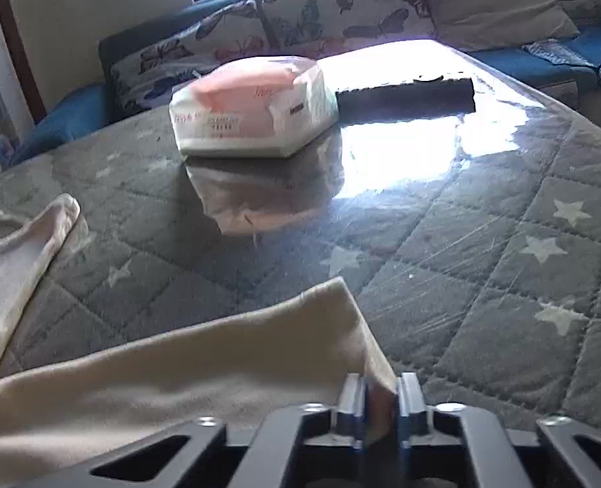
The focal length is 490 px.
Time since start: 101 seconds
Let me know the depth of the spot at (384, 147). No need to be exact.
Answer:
35 cm.
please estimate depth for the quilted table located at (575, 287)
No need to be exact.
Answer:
19 cm.
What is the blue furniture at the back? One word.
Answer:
Sofa
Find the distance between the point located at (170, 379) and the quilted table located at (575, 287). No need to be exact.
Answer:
18 cm.
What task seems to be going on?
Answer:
Handling or folding a cloth
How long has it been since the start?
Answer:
It has been 101 seconds since the start.
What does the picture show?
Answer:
A gripper is at the corner of a beige cloth on a shiny grey table with a star pattern, with a pink and white tissue pack and a blue sofa beyond.
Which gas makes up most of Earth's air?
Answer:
Nitrogen
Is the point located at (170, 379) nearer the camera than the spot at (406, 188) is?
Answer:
Yes.
